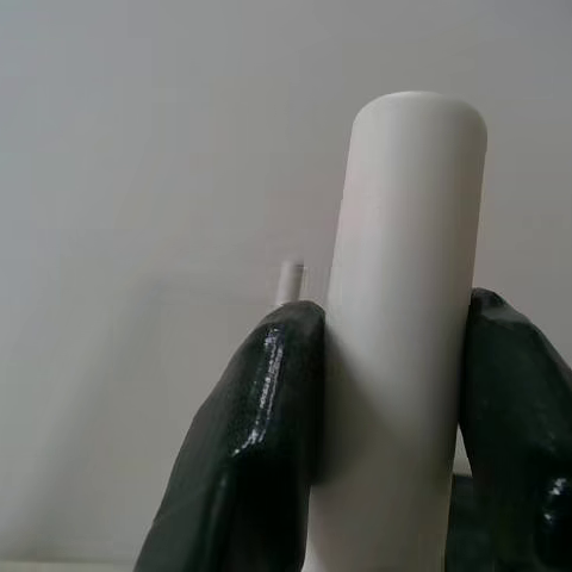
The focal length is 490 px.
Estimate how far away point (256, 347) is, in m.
0.072
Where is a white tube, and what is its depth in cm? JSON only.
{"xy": [406, 232], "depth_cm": 8.4}
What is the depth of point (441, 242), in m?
0.084
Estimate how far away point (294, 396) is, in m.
0.066
